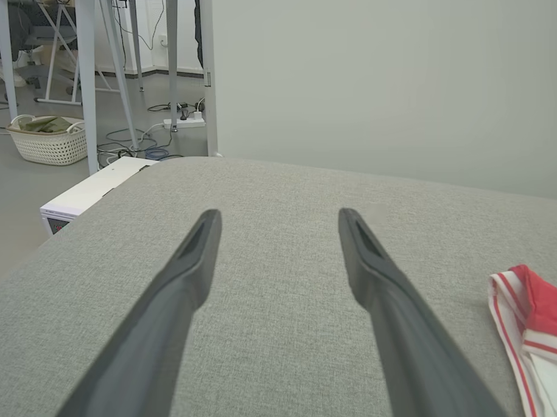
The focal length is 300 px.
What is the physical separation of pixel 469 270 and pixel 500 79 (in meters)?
0.486

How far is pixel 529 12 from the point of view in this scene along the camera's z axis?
51.1cm

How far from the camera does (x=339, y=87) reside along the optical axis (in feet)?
2.175

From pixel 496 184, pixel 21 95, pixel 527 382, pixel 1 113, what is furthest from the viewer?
pixel 21 95

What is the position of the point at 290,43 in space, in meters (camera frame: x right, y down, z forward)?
(0.027, -0.364, 0.636)

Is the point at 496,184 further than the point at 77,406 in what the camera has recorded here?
Yes

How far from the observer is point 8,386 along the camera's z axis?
0.198 m

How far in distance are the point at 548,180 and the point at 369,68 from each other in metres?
0.473

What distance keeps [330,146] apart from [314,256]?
0.484 metres

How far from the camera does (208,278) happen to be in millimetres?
87

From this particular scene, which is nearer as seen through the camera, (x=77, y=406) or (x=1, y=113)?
(x=77, y=406)

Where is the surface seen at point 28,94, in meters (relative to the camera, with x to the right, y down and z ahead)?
(-1.968, -0.898, 2.174)

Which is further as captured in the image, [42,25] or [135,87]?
[135,87]

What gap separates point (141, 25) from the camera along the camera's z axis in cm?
240.7

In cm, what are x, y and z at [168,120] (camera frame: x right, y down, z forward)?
(-66.4, -53.7, 175.0)

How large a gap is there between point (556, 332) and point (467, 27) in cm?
56.8

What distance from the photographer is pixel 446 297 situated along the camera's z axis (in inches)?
10.98

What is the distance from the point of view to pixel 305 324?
251 mm

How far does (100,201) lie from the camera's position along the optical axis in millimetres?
420

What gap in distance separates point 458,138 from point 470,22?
231mm

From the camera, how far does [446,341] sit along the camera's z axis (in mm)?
63

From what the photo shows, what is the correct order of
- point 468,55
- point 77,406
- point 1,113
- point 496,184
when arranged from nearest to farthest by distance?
1. point 77,406
2. point 468,55
3. point 496,184
4. point 1,113

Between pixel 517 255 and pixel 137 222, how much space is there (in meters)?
0.440
